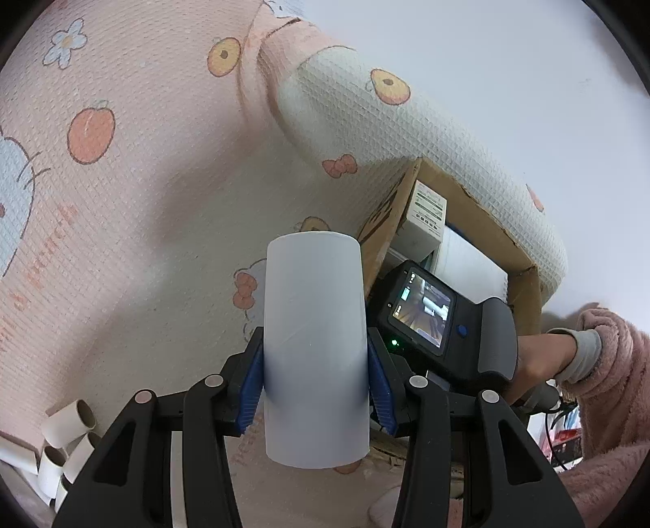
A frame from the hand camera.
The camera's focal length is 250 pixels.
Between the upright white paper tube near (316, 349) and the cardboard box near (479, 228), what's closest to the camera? The upright white paper tube
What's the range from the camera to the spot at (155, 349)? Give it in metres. 0.253 metres
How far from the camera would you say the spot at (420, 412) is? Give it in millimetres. 63 millimetres
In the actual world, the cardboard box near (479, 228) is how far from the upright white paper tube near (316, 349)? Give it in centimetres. 29.1 centimetres
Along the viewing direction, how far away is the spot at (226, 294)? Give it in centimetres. 31.1 centimetres
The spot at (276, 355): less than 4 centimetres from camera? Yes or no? No
